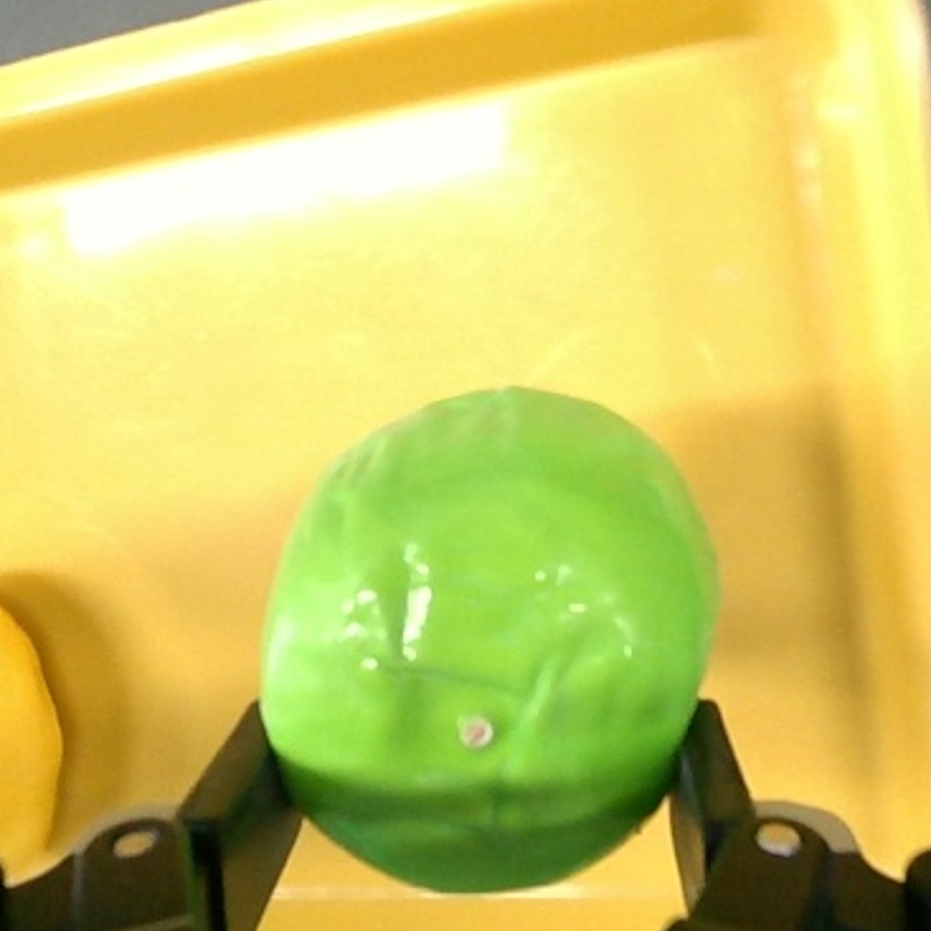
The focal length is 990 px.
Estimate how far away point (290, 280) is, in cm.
25.9
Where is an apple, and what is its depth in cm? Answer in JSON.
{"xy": [490, 638], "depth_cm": 12.2}
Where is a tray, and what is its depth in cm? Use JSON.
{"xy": [346, 211], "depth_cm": 25.3}
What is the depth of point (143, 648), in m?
0.29
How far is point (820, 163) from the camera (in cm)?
22.2
